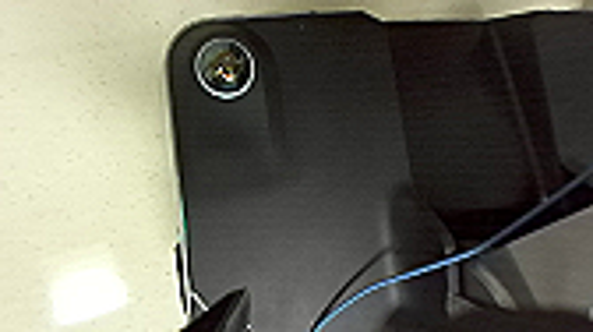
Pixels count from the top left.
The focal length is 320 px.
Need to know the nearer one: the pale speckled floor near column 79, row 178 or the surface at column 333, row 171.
the surface at column 333, row 171
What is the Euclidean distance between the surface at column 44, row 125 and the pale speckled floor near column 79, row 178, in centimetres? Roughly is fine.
about 11 centimeters
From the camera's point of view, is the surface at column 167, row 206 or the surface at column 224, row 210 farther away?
the surface at column 167, row 206
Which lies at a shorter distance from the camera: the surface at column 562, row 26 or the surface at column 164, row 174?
the surface at column 562, row 26
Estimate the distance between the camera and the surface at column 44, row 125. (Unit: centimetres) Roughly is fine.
about 55 centimeters
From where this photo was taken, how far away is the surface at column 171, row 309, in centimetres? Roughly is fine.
about 59 centimeters
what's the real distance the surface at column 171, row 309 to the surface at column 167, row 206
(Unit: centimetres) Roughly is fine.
about 19 centimeters
